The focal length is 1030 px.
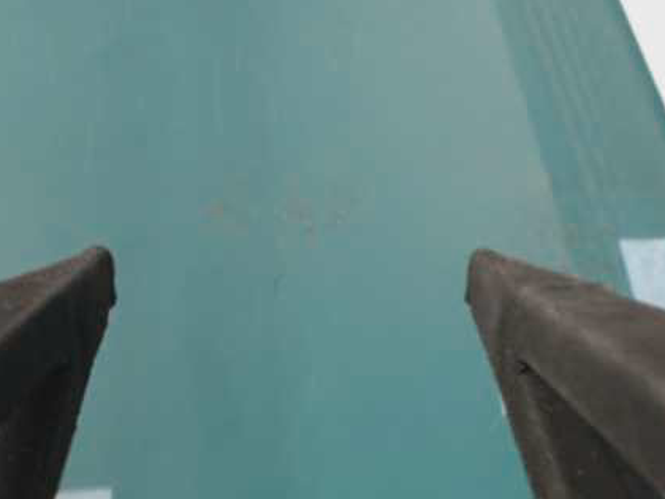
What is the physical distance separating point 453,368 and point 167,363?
0.097m

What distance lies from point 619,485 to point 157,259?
264 millimetres

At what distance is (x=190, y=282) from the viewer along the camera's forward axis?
0.364 metres

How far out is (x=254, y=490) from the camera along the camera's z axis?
1.056 ft

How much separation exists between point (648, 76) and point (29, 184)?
0.256m

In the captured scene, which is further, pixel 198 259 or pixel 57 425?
pixel 198 259

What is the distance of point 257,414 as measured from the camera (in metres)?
0.337

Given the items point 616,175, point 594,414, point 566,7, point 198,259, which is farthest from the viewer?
point 566,7

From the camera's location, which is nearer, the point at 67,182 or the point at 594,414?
the point at 594,414

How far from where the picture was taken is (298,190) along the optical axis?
1.282ft

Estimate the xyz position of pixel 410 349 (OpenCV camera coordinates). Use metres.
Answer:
(0.027, 0.034, 0.354)

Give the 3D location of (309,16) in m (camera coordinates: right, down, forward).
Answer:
(-0.010, -0.101, 0.446)

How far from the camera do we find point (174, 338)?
1.151 feet

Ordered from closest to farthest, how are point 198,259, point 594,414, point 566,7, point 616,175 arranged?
point 594,414 → point 198,259 → point 616,175 → point 566,7

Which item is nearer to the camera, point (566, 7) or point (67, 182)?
point (67, 182)

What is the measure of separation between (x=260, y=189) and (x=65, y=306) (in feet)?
0.867

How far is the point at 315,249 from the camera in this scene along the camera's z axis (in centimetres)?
37.6

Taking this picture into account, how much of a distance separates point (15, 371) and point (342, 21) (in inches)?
14.02

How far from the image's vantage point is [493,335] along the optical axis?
14.5 cm

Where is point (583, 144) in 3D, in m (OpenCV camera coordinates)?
(0.099, -0.041, 0.413)

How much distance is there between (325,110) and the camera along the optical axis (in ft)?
1.361

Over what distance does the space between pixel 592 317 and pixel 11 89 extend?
0.344m

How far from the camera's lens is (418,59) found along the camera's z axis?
43.4 cm
